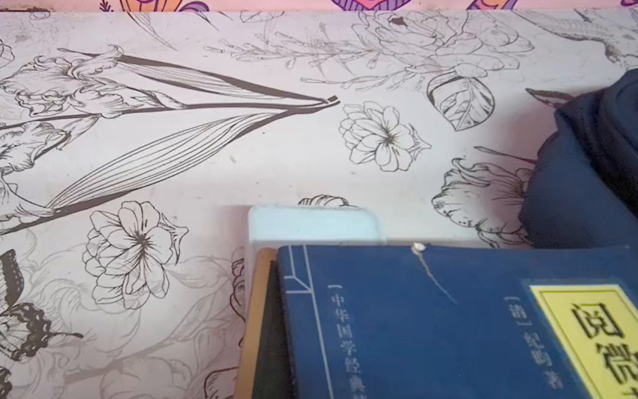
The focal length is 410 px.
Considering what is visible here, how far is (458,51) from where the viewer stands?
0.386 m

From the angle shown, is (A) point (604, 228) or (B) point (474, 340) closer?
(B) point (474, 340)

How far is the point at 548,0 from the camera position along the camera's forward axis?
49.6cm

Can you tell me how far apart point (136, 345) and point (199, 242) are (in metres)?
0.060

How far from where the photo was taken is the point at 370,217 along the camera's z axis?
244 millimetres

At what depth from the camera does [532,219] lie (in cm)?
23.7

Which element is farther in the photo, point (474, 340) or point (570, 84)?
point (570, 84)

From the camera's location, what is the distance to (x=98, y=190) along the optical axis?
0.214m

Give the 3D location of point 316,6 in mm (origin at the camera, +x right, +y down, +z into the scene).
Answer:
(-8, -181, 431)

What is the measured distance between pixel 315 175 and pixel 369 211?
3.8 cm

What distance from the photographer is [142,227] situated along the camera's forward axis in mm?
205

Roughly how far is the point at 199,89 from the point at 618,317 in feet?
0.816

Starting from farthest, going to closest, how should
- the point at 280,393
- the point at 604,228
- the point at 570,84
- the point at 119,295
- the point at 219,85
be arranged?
the point at 570,84, the point at 219,85, the point at 604,228, the point at 119,295, the point at 280,393

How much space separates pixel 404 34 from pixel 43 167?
31.5 cm

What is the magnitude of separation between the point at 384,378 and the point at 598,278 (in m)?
0.096

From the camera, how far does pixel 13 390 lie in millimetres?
139

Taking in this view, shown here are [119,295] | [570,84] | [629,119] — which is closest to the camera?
[119,295]

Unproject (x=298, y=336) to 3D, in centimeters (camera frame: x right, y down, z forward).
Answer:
(-0.8, 4.3, 13.8)

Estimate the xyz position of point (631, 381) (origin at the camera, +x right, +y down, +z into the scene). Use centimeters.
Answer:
(9.1, 5.3, 16.0)

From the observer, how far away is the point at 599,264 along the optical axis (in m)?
0.192

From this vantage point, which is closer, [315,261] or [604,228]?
[315,261]

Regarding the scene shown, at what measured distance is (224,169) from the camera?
0.246m

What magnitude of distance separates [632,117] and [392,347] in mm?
173
